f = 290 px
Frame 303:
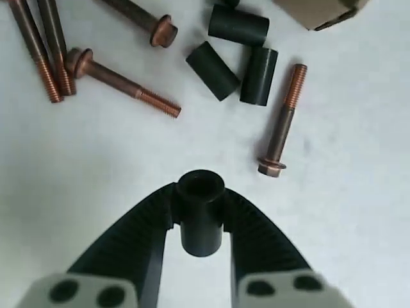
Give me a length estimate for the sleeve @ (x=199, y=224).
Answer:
about 40 mm
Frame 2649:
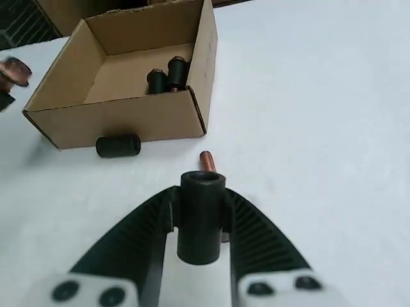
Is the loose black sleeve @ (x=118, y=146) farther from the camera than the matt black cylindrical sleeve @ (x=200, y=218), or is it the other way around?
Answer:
the loose black sleeve
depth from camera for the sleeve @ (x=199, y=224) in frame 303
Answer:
about 122 mm
